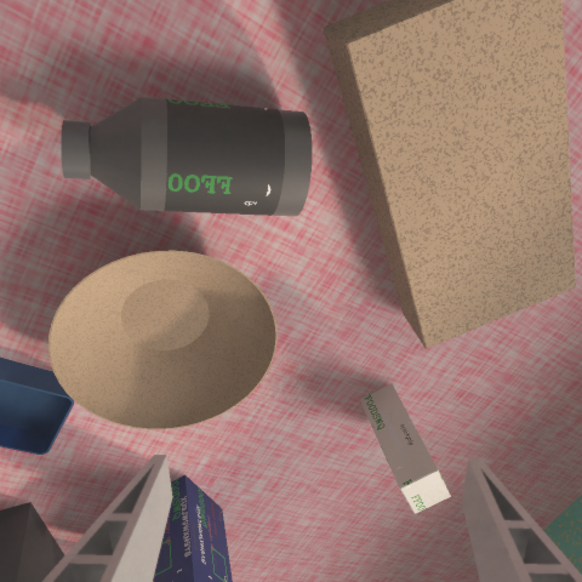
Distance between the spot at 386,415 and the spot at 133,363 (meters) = 0.204
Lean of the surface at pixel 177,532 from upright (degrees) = 0
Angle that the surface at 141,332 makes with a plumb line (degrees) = 90
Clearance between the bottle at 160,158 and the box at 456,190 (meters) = 0.028
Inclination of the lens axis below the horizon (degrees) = 55
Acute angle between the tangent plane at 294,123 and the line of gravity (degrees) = 22
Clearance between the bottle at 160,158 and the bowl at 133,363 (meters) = 0.024
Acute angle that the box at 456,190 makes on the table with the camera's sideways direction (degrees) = 71
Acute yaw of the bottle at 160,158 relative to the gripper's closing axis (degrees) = 10
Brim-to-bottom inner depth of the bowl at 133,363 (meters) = 0.037
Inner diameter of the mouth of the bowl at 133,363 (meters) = 0.142
